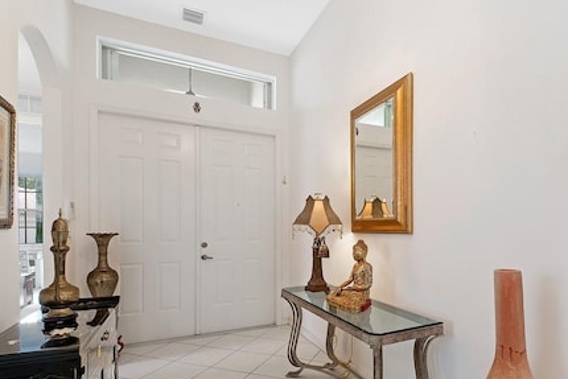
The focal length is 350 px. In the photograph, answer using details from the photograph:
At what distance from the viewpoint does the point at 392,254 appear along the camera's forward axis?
88.2 inches

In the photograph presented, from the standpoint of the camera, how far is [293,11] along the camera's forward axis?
3492 mm

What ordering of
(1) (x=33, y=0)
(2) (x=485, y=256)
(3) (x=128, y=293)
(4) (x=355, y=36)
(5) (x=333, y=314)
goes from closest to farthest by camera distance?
(2) (x=485, y=256) < (5) (x=333, y=314) < (1) (x=33, y=0) < (4) (x=355, y=36) < (3) (x=128, y=293)

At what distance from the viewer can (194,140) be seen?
386 centimetres

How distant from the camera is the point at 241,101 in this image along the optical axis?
417cm

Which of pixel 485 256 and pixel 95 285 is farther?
pixel 95 285

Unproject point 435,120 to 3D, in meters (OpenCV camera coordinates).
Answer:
(0.87, -0.39, 1.90)

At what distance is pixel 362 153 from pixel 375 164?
0.64ft

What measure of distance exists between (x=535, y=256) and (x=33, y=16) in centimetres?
304

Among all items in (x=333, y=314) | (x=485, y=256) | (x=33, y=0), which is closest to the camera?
(x=485, y=256)

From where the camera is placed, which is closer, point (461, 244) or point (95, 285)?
point (461, 244)

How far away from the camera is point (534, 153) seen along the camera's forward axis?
4.40 feet

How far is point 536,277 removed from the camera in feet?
4.26

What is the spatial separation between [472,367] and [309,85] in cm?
292

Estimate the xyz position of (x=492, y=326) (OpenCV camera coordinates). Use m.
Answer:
(0.97, 0.64, 1.48)

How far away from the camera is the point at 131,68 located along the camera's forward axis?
12.5 ft

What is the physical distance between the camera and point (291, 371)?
273 centimetres

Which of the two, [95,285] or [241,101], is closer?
[95,285]

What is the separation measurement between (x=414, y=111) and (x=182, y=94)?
2.56m

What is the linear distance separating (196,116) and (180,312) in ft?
6.73

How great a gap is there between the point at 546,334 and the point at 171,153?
3.47m

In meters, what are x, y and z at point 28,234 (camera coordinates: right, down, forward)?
(-3.64, 0.67, 5.49)

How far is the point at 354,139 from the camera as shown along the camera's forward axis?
2.73 meters
